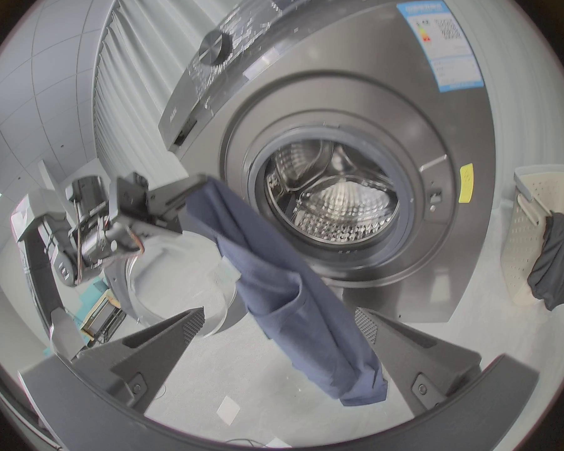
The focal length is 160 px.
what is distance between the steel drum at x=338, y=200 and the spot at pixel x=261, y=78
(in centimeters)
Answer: 48.2 cm.
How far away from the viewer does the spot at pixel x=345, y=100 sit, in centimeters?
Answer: 16.6 cm.
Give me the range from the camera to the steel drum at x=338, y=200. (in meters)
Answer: 0.583 m.
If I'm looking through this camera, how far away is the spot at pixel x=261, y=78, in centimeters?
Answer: 17.6 cm.
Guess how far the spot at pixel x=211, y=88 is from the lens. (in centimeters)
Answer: 20.2 cm.
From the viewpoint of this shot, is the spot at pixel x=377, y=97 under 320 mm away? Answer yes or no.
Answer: Yes.
